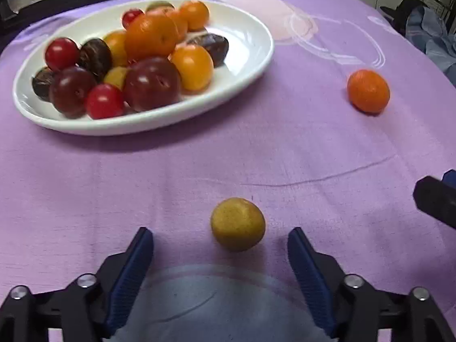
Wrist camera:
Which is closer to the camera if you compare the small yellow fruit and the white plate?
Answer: The small yellow fruit
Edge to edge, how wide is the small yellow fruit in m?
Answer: 0.027 metres
